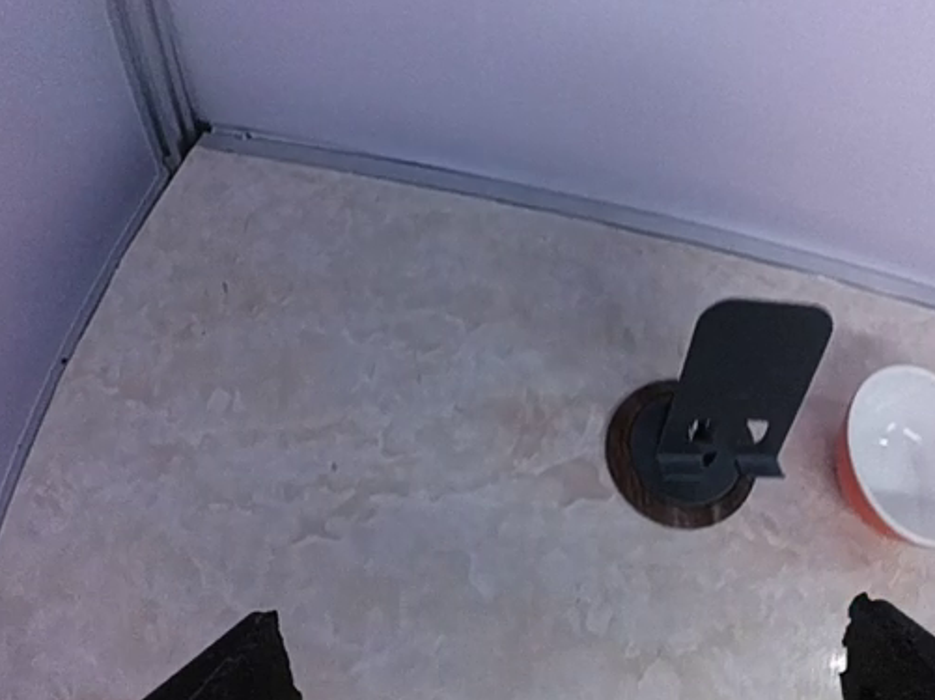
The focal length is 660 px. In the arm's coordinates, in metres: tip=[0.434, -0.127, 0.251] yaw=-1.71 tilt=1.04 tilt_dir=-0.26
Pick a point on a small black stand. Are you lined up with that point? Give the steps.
Small black stand: pixel (693, 437)
Going straight down, the gripper lands at: (471, 689)
Offset right in the image: about 0.105 m
Offset up in the image: about 0.122 m
Image right, in the arm's axes = (cos(yaw), sin(yaw)) = (cos(-1.71), sin(-1.71)) = (-0.139, -0.990)
Image up, in the arm's axes = (-sin(yaw), cos(yaw)) = (0.990, -0.139)
Move = offset right * image right + offset up * image up = 0.105 * (-0.139, -0.990) + 0.122 * (0.990, -0.139) = (0.106, -0.121) m
Target = tip + move = (0.434, -0.127) + (0.106, -0.121) = (0.540, -0.248) m
Length of the move = sqrt(0.106^2 + (-0.121)^2) = 0.161 m
Lined up (within 0.02 m)? 0.161 >= 0.02, so no
